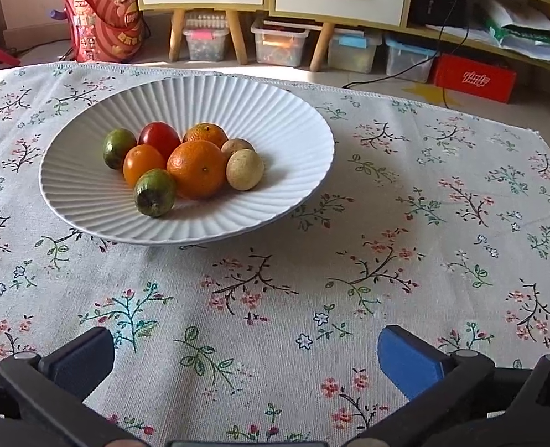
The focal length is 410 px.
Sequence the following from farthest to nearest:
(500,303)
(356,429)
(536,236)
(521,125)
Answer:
(521,125) > (536,236) > (500,303) > (356,429)

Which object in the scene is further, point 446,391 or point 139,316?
point 139,316

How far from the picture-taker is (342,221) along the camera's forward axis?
29.1 centimetres

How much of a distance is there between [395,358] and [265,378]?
102mm

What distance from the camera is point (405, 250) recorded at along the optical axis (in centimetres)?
27.5

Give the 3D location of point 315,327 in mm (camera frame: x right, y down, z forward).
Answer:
(23, 59, 227)

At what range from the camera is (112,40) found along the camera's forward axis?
1.137 metres

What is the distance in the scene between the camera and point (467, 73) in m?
1.135

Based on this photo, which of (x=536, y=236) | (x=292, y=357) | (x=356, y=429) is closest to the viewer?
(x=356, y=429)

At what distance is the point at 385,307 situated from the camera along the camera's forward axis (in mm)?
239

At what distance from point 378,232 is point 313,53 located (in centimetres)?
104.9

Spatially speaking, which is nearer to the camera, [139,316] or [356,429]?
[356,429]

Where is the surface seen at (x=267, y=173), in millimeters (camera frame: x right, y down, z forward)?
(-5, -35, 285)

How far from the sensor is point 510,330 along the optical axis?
229 millimetres

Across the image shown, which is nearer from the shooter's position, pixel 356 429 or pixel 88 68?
pixel 356 429

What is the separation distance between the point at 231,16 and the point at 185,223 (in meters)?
1.044

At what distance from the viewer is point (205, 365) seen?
0.671 feet

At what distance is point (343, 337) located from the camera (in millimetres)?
223

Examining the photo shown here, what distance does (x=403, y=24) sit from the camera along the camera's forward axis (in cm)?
102.7

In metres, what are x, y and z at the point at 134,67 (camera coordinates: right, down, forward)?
(-0.161, -0.184, 0.436)

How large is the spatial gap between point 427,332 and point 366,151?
0.183 m

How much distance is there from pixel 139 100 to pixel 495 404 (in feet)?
1.115

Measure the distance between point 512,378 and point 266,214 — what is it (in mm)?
168
